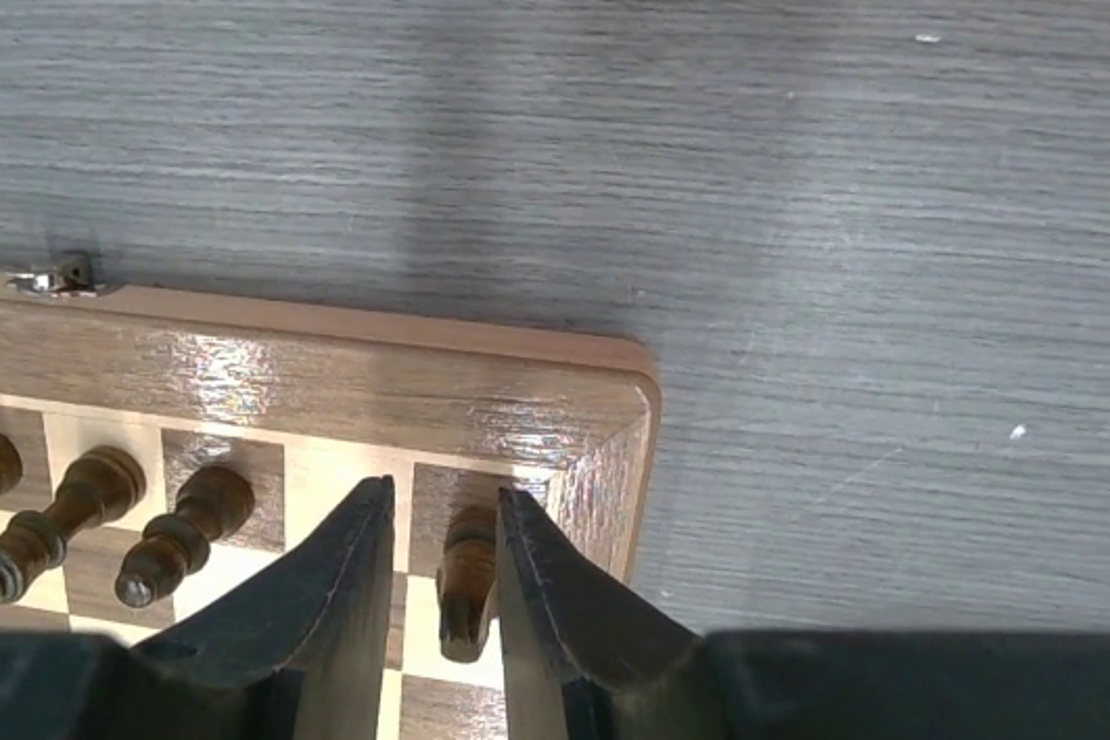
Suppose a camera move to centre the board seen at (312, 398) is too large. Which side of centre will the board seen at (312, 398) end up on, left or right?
right
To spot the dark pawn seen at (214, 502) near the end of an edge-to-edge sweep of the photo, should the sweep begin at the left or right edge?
right
